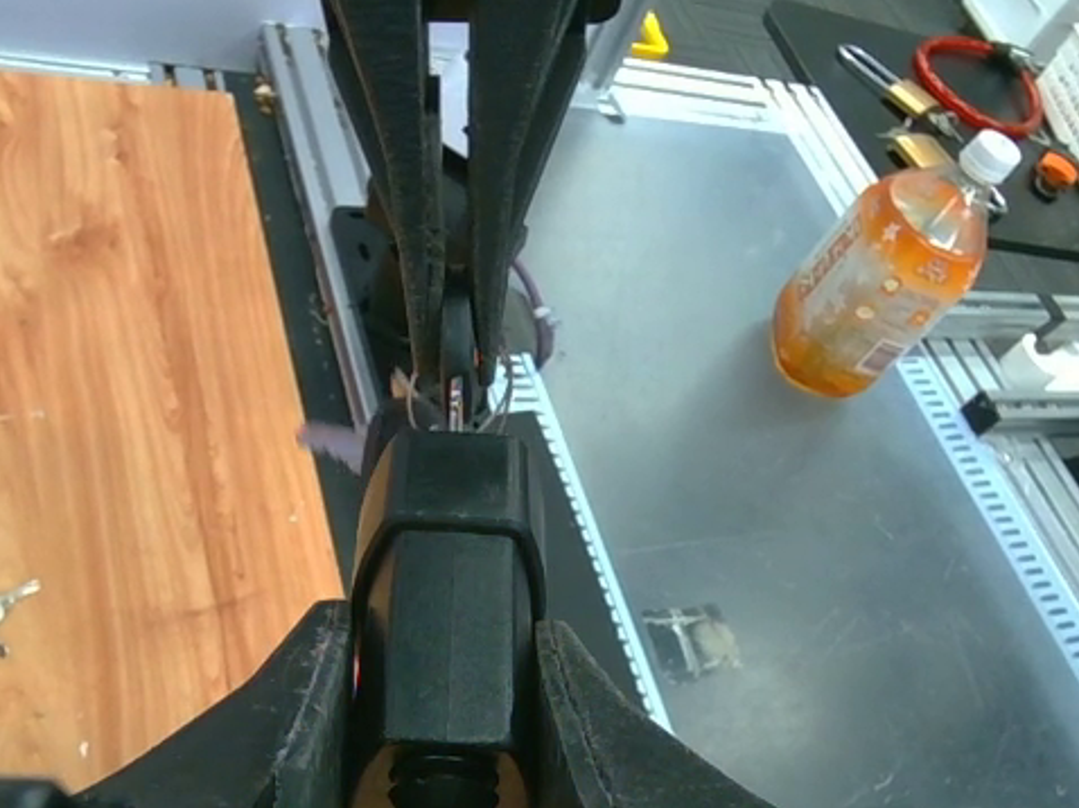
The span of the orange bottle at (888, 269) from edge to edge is 4 in.
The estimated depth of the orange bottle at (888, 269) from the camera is 25 in.
